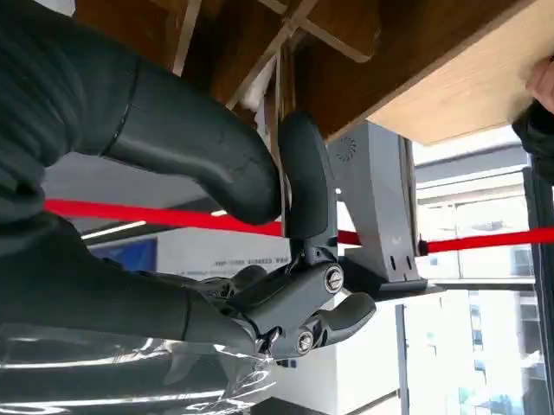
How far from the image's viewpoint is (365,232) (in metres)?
1.235

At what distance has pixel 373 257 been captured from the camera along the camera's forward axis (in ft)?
3.956

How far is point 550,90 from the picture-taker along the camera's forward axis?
371 millimetres

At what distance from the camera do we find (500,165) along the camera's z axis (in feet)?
9.408

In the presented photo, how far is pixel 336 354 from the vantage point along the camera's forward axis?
305.5cm

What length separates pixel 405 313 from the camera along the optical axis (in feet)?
12.283
